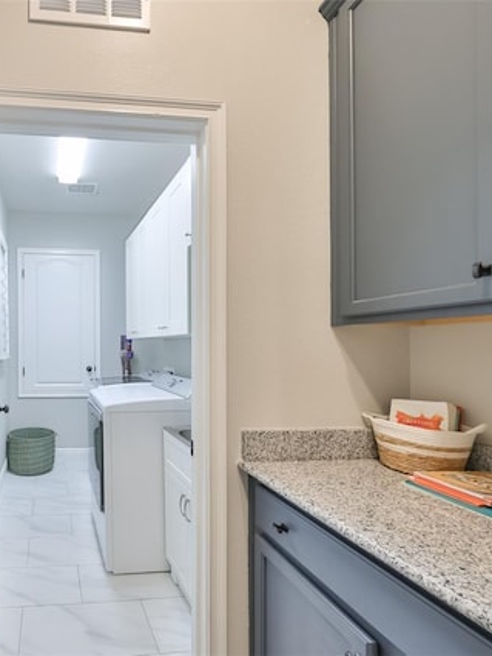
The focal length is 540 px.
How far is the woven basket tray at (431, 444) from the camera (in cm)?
151.2
